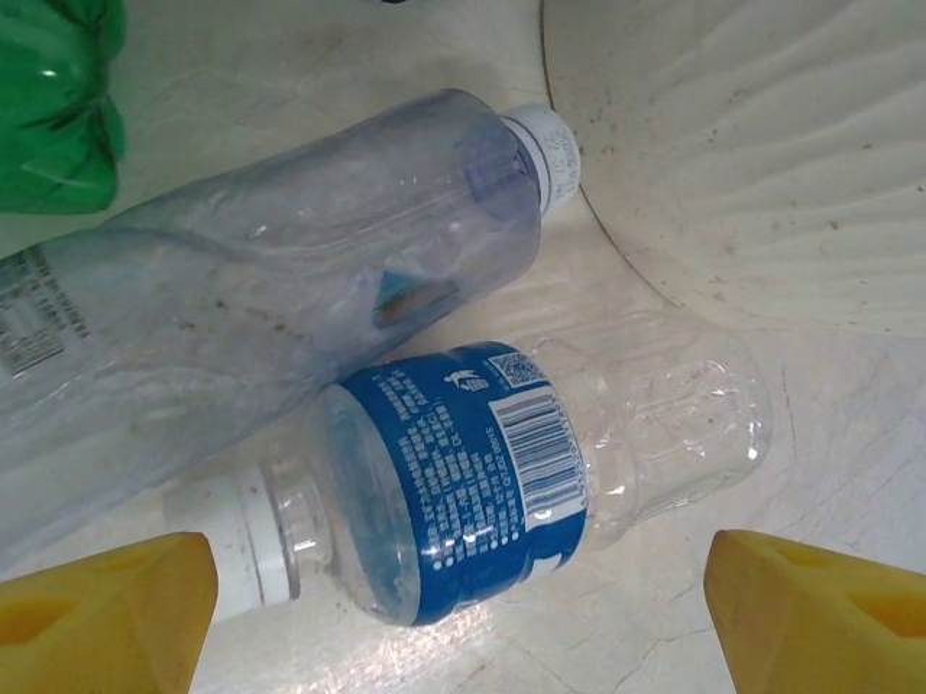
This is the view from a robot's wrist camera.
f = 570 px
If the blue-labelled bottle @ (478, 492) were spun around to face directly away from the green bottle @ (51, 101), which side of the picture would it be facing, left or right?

Right.

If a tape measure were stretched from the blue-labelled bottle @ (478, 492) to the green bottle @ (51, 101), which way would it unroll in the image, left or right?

Left.

